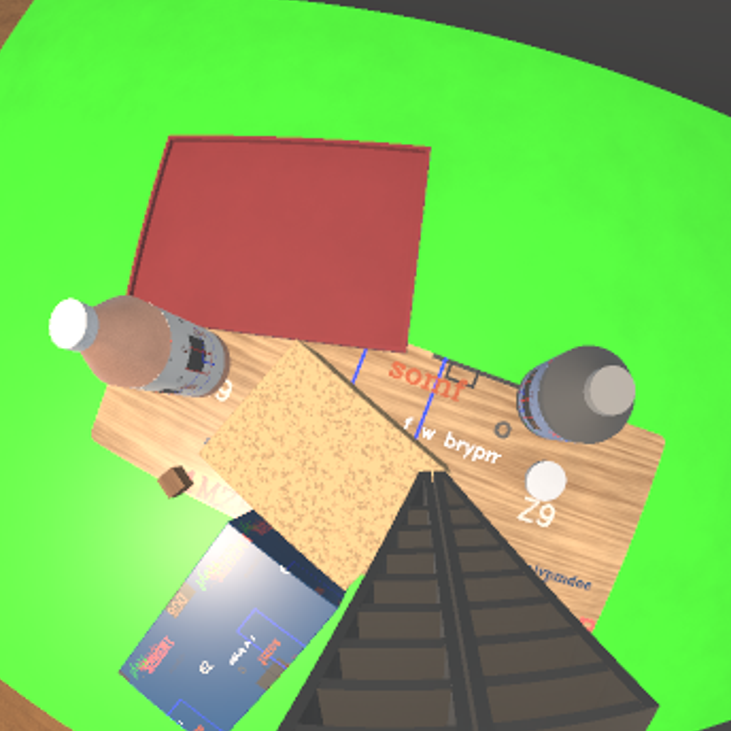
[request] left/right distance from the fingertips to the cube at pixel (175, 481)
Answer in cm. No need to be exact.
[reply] left by 21cm
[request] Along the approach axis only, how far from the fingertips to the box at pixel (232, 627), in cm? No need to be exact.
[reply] 15cm
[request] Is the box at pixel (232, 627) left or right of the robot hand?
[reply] left
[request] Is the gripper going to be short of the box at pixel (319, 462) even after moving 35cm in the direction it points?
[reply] no
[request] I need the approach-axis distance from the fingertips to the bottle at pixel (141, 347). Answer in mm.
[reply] 181mm
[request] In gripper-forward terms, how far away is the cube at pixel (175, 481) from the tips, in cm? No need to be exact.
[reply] 26cm
